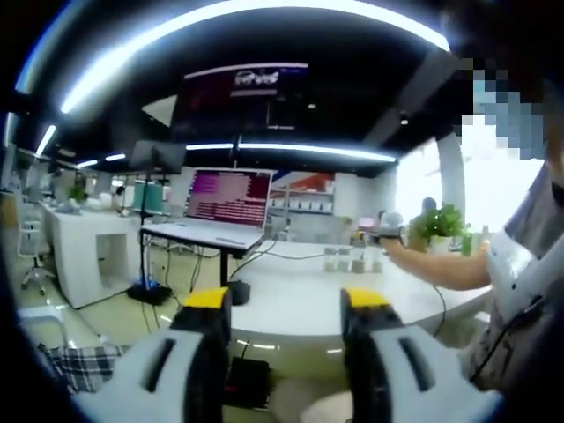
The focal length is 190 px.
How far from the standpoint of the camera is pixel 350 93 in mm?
2417

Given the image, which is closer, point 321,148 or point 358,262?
point 358,262

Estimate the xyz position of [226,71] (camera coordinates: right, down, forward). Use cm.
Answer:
(-26.3, -60.7, 61.6)

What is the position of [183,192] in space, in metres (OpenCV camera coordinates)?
(-3.131, -0.503, 4.975)

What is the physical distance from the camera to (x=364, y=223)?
11.773 feet

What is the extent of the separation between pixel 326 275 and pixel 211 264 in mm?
2895

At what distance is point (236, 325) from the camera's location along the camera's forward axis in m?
0.252

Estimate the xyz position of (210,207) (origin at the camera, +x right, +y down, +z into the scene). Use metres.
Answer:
(-0.297, -0.006, 0.674)

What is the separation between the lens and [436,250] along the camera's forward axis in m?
0.847

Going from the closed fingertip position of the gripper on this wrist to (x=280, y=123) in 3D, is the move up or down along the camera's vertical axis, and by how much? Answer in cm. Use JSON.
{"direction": "up", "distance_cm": 36.7}

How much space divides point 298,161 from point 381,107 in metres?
3.358

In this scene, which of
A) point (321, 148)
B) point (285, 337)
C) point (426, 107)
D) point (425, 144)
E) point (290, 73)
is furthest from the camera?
point (321, 148)

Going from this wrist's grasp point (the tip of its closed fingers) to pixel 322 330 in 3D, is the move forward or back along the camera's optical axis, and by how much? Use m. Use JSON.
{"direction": "forward", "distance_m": 0.134}

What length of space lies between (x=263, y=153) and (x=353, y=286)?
5209mm

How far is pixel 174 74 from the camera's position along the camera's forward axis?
174.3cm

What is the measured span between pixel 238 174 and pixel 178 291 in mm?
1836

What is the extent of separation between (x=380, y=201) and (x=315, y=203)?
6.641ft

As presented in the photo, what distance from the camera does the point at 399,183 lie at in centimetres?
404.9

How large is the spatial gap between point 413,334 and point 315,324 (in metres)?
0.276

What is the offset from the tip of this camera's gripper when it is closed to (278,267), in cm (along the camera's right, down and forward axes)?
(-2.9, 16.6, 53.4)

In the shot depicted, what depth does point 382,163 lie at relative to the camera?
4.838 metres

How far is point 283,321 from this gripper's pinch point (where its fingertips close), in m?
0.220

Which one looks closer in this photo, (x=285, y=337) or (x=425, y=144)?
(x=285, y=337)

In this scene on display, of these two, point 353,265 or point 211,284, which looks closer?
point 353,265

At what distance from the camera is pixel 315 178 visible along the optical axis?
18.348 feet

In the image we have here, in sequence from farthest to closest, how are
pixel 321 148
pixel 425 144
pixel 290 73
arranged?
pixel 321 148 → pixel 425 144 → pixel 290 73

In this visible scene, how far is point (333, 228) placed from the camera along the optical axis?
1824 mm
